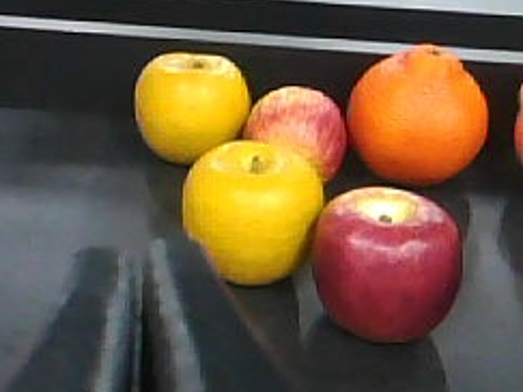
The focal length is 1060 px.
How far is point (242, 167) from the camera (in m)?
0.619
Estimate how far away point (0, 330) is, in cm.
57.5
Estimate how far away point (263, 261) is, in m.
0.602
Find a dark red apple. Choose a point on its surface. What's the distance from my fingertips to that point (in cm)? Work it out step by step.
Where the fingertips would meet: at (143, 317), depth ≈ 12.0 cm
Dark red apple: at (386, 263), depth ≈ 55.1 cm
Forward = object depth - fingertip depth = 55.1 - 12.0 = 43.1 cm
Right of the fingertips ≈ 12.6 cm
Down from the fingertips ≈ 8.0 cm
Distance = sqrt(forward^2 + right^2 + down^2) = sqrt(43.1^2 + 12.6^2 + 8.0^2) = 45.6 cm
